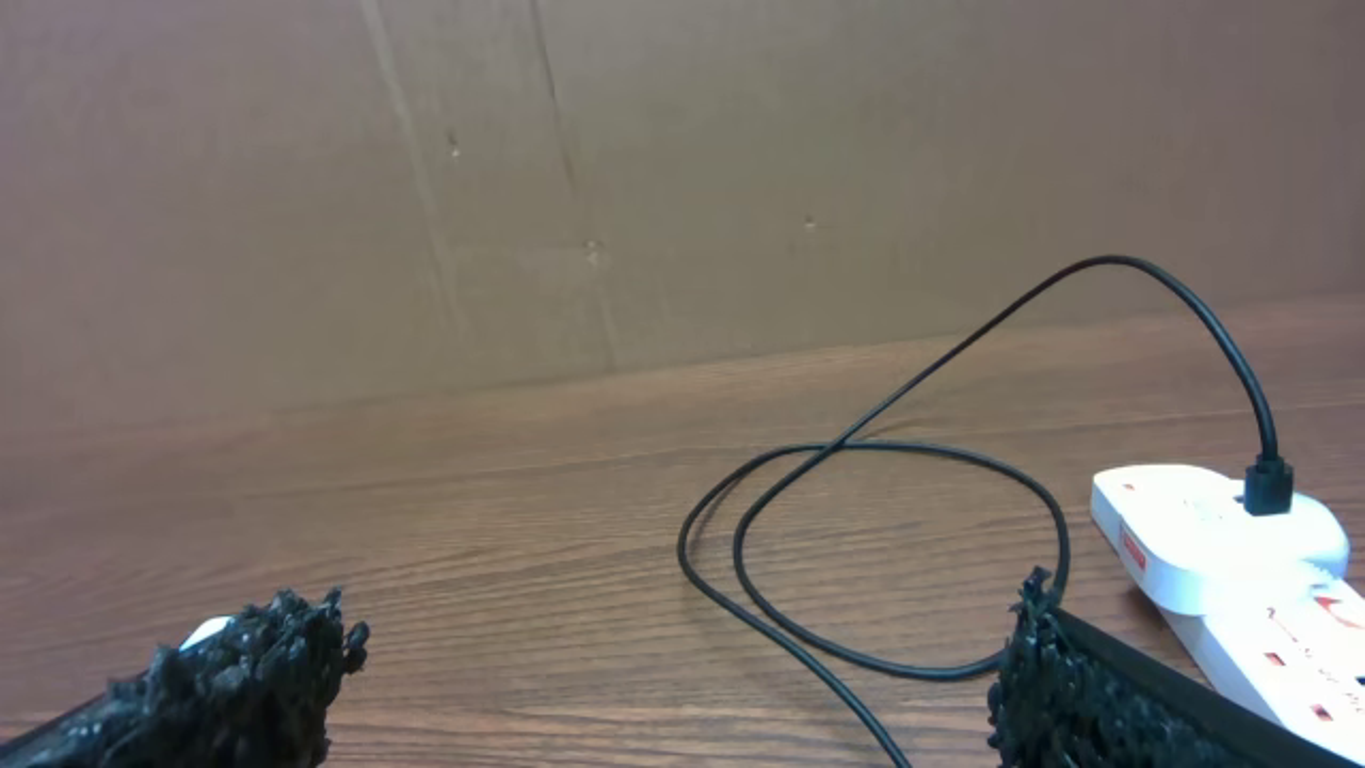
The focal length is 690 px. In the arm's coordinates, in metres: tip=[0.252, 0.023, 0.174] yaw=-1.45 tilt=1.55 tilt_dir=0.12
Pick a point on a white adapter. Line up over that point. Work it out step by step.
White adapter: at (1240, 572)
Where the gripper would land: below the picture
Gap right in the picture ≈ 0.193 m
Gap up in the picture ≈ 0.134 m
Picture right, in the arm's axes = (cos(yaw), sin(yaw)) = (cos(-1.45), sin(-1.45)) = (0.121, -0.993)
Picture up, in the arm's axes = (-sin(yaw), cos(yaw)) = (0.993, 0.121)
Move = gap right * picture right + gap up * picture up = 0.193 * (0.121, -0.993) + 0.134 * (0.993, 0.121) = (0.156, -0.175) m
Goal = tip + move = (0.252, 0.023) + (0.156, -0.175) = (0.408, -0.152) m
Length of the move = sqrt(0.156^2 + (-0.175)^2) = 0.234 m
Lined up before the move (within 0.02 m)? 0.234 >= 0.02, so no
